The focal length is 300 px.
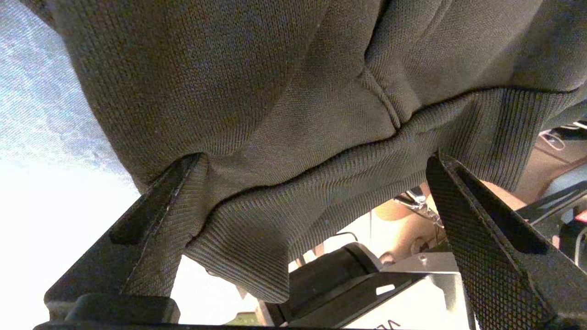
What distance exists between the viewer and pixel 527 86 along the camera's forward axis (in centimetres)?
13.3

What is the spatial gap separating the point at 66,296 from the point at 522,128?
178mm

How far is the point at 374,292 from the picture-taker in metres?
0.302

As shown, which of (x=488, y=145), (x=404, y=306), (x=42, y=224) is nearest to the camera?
(x=42, y=224)

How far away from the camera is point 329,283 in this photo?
0.354m

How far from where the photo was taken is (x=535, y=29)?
12.3 cm

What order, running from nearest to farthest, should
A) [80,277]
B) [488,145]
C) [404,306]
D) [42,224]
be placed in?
1. [80,277]
2. [42,224]
3. [488,145]
4. [404,306]

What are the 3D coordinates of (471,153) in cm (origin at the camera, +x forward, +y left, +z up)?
(15.0, -9.2, 0.8)

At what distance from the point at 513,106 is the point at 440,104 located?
0.120 ft

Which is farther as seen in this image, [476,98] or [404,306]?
[404,306]

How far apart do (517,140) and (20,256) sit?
0.719 feet

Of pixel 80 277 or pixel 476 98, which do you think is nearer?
pixel 80 277

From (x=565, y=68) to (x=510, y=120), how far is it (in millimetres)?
27

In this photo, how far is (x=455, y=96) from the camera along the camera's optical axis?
0.132m

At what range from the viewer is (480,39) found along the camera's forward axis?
0.362ft

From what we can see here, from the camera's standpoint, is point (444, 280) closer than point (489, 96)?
No

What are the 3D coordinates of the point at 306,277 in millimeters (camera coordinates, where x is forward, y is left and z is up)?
(370, -19, -133)

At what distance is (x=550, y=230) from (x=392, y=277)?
20.1 cm

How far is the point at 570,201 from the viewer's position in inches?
13.61

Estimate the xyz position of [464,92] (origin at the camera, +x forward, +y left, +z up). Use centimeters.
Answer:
(13.3, -7.8, 3.5)

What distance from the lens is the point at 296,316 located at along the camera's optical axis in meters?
0.316

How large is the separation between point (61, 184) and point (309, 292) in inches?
11.77

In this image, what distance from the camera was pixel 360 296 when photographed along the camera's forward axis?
304 millimetres
